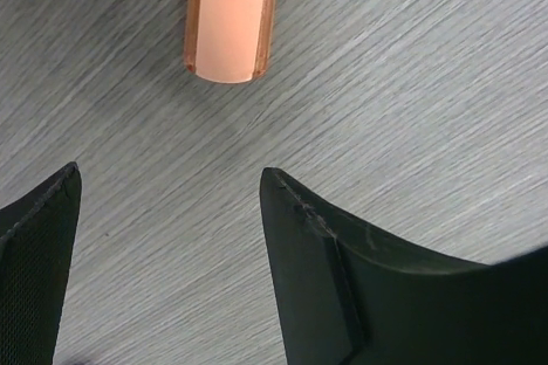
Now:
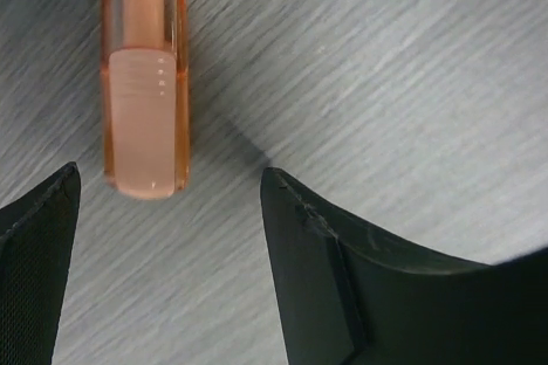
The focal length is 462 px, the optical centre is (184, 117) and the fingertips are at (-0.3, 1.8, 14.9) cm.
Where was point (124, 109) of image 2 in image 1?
out of view
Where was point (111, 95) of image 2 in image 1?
out of view
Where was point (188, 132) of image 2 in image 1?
[272, 16]
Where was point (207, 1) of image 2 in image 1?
out of view
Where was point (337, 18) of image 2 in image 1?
out of view
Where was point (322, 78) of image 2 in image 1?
out of view
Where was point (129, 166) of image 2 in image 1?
[211, 48]
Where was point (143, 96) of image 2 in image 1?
out of view
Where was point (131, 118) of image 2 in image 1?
out of view
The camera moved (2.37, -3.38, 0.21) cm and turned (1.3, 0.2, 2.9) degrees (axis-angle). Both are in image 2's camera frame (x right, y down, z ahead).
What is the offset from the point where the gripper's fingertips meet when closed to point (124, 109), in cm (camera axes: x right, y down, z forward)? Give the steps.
In image 1: out of view, so can't triangulate
Estimated depth ≈ 13.2 cm
Right of the camera = (x - centre x) * depth / focal length = (124 - 184) * 13.2 / 462 = -1.7 cm
Down from the camera = (y - centre y) * depth / focal length = (109 - 117) * 13.2 / 462 = -0.2 cm
From the fingertips = (right, down, depth) - fingertips = (-1.7, -0.2, 13.2) - (-0.3, 1.8, 14.9) = (-1.4, -2.0, -1.7) cm
Between the fingers? no
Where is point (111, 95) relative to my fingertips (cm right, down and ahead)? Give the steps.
In image 1: out of view, so can't triangulate
Estimated depth ≈ 13.2 cm
Right of the camera = (x - centre x) * depth / focal length = (111 - 184) * 13.2 / 462 = -2.1 cm
Down from the camera = (y - centre y) * depth / focal length = (95 - 117) * 13.2 / 462 = -0.6 cm
From the fingertips = (right, down, depth) - fingertips = (-2.1, -0.6, 13.2) - (-0.3, 1.8, 14.9) = (-1.8, -2.4, -1.7) cm
Between the fingers? no
